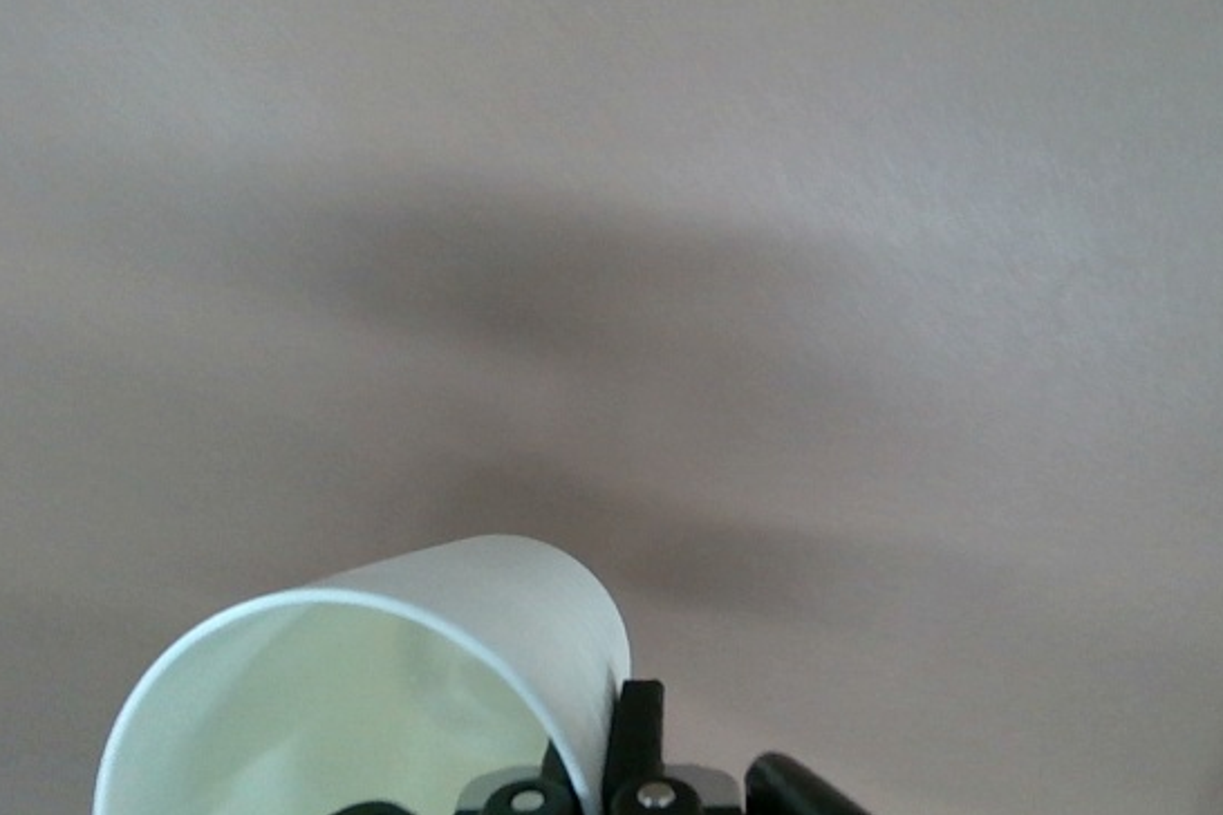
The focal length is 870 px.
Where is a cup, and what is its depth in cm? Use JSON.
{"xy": [404, 677], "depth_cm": 19.4}
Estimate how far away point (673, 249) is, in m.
0.238
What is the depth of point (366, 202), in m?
0.245
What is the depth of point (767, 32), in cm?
22.6
